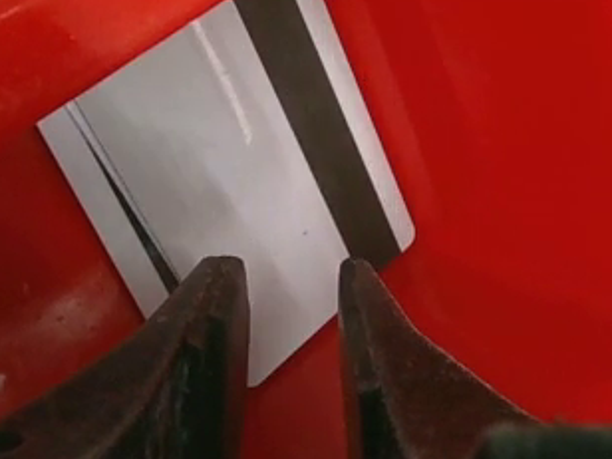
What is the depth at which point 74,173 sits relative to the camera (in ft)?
0.494

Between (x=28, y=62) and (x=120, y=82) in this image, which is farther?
(x=120, y=82)

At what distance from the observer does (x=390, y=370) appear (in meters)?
0.093

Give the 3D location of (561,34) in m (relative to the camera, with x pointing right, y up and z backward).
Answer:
(0.039, 0.030, -0.130)

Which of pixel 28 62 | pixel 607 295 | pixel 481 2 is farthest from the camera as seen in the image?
pixel 607 295

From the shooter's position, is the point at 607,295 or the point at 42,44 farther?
the point at 607,295

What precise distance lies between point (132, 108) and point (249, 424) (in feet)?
0.226

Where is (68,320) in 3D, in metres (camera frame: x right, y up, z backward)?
(-0.043, -0.016, -0.159)

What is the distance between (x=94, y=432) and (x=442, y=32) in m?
0.099

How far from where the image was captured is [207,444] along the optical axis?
0.331ft

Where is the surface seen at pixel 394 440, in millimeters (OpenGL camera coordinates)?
(8, -18, -75)

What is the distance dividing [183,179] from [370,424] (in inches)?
3.56

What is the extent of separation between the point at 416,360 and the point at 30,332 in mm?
85

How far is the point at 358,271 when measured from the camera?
133mm

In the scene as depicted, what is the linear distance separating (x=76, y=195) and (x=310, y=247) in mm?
54

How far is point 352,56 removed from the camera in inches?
6.89

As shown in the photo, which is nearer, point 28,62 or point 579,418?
point 28,62

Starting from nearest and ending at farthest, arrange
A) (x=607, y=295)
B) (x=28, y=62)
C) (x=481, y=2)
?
1. (x=28, y=62)
2. (x=481, y=2)
3. (x=607, y=295)

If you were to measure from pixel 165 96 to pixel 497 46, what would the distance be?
0.060 m

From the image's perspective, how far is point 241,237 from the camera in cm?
17.4

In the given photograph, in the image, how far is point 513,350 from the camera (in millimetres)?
166

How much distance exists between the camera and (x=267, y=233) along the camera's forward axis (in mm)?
177

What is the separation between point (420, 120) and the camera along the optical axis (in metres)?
0.171
